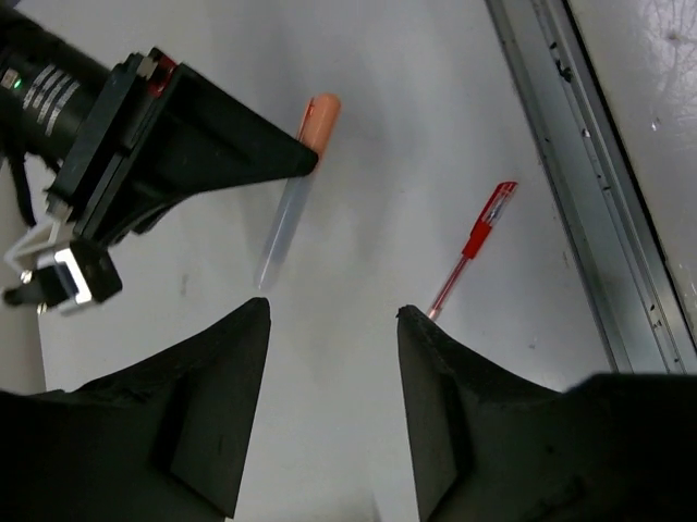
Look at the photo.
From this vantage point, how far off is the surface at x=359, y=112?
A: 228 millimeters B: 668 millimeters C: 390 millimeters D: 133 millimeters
C
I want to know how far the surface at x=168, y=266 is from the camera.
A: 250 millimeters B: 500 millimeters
B
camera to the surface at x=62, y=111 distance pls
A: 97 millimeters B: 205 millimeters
B
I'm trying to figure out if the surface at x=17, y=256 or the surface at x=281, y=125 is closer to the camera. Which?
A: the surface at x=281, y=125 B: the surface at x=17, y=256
B
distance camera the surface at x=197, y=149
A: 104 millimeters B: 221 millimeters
B
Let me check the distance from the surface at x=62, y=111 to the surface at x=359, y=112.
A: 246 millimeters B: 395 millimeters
A
